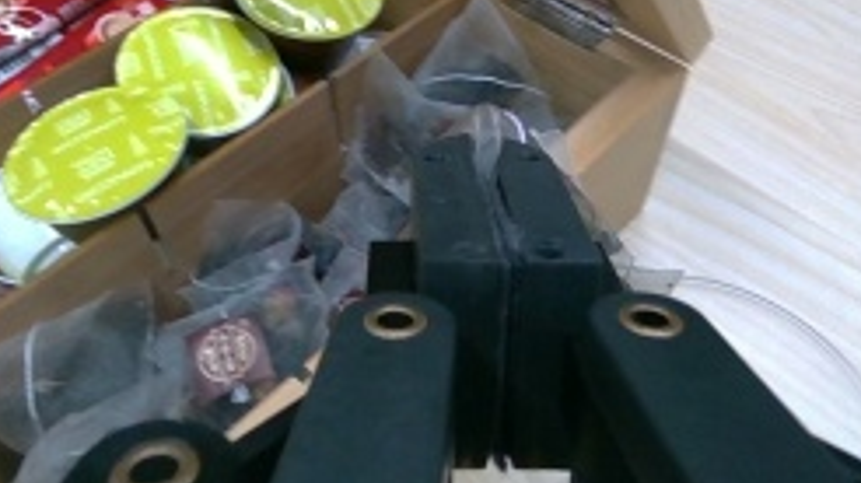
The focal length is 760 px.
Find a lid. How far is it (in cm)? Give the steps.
Position in the image: (96, 152)
Opposite edges: (8, 197), (180, 111)
Apparent size = √((180 - 8)² + (197 - 111)²) = 192 px
Physical size ≈ 5.2 cm
Depth = focal length × physical size / apparent size = 760 × 5.2 / 192 = 20.6 cm
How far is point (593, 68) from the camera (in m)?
0.250
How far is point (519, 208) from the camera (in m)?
0.089
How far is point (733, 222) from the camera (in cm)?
29.0
